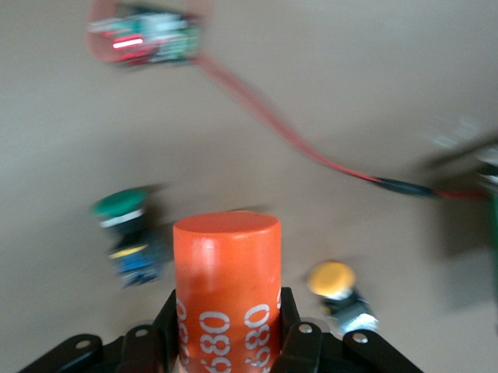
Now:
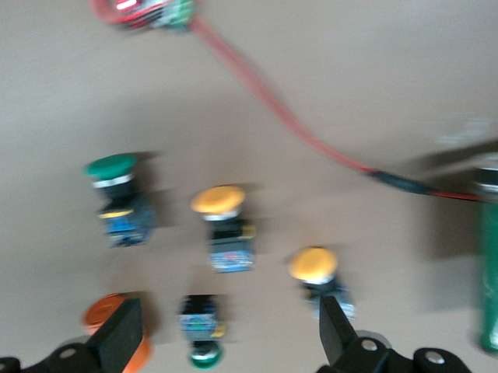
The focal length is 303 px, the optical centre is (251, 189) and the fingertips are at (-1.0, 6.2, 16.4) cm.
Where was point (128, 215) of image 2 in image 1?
[141, 251]
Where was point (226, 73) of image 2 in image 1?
[230, 100]
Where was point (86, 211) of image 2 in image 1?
[96, 253]
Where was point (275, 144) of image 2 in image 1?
[284, 164]
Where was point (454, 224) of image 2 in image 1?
[462, 222]
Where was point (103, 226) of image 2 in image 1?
[115, 266]
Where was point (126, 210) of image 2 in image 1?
[138, 247]
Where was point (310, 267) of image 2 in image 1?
[331, 282]
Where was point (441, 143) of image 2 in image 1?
[440, 143]
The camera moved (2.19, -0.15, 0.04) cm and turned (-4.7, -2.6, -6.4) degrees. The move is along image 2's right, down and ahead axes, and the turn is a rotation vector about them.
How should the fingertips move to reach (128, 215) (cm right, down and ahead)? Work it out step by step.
In image 1: (141, 251)
Lens distortion: small
With the camera's turn undone = (141, 251) rotated by (4.7, 2.6, 6.4) degrees = (153, 213)
Parallax in x = 153 - 128 = 25 px
Pixels from centre = 153 - 251 = -98 px
Depth = (focal length · move right - pixels from centre · move ahead) / parallax = (303 · 2.19 - (-98) · 0.04) / 25 = (663.57 - (-3.92)) / 25 = 667.49 / 25 = 26.7 cm
Right of the camera = (x - centre x) · depth / focal length = (128 - 251) · 26.7 / 303 = -10.8 cm
Down from the camera = (y - centre y) · depth / focal length = (215 - 189) · 26.7 / 303 = 2.3 cm
Offset = (right, down, depth) - fingertips = (-10.8, 2.3, 26.7) - (-1.0, 6.2, 16.4) = (-9.8, -3.9, 10.3) cm
Would closing now pinch that exact spot? no
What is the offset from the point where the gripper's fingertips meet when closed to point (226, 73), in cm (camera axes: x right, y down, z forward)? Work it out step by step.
In image 1: (230, 100)
Lens distortion: small
With the camera's turn undone = (230, 100) rotated by (4.7, 2.6, 6.4) degrees = (255, 71)
Parallax in x = 255 - 226 = 29 px
Pixels from centre = 255 - 251 = 4 px
Depth = (focal length · move right - pixels from centre · move ahead) / parallax = (303 · 2.19 - 4 · 0.04) / 29 = (663.57 - 0.16) / 29 = 663.41 / 29 = 22.9 cm
Right of the camera = (x - centre x) · depth / focal length = (226 - 251) · 22.9 / 303 = -1.9 cm
Down from the camera = (y - centre y) · depth / focal length = (73 - 189) · 22.9 / 303 = -8.8 cm
Offset = (right, down, depth) - fingertips = (-1.9, -8.8, 22.9) - (-1.0, 6.2, 16.4) = (-0.9, -15.0, 6.5) cm
Would closing now pinch that exact spot? no
